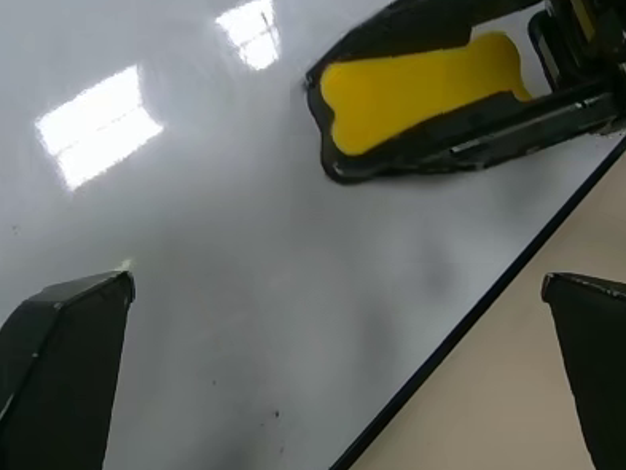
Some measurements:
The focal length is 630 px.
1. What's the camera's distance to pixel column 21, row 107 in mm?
Its depth is about 138 millimeters.
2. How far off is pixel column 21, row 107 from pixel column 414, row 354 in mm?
That's roughly 122 millimeters.
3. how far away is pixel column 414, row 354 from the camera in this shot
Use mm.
It's 182 millimeters away.
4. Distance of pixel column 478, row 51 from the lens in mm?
184 millimeters.
